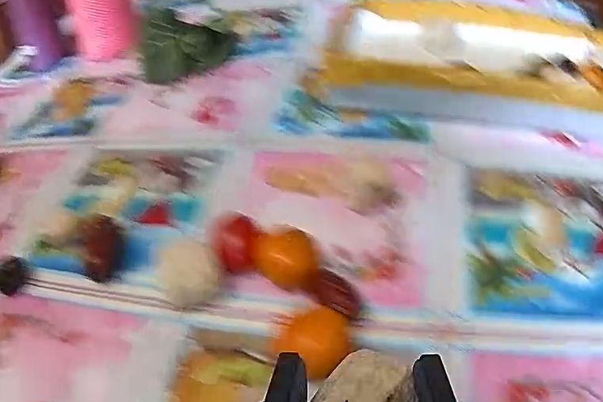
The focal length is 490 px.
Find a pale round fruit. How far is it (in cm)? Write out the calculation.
Pixel: (188, 275)
Endpoints: (170, 242), (204, 305)
Apparent size = sqrt((204 - 170)^2 + (305 - 242)^2) = 72 px
True size: about 3.7 cm
Distance = focal length * true size / apparent size = 490 * 3.7 / 72 = 25.2 cm
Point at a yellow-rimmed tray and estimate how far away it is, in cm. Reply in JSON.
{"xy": [488, 82], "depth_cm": 33.9}
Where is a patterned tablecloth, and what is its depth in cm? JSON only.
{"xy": [559, 392], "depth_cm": 21.1}
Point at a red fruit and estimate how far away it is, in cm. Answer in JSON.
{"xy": [234, 239], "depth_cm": 25.6}
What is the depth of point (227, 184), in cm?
32.6
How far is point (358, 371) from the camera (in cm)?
11.7
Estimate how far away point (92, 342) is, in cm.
23.6
